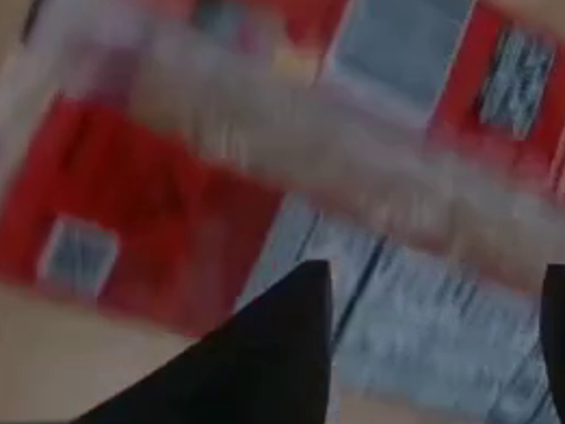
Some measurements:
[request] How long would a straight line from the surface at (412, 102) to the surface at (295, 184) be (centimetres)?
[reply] 3.5
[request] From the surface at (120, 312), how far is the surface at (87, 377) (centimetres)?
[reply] 1.6
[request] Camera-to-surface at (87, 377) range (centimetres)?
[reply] 16.1
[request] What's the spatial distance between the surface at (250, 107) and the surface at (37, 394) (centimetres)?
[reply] 7.7
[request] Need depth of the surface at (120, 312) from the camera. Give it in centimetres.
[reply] 16.0
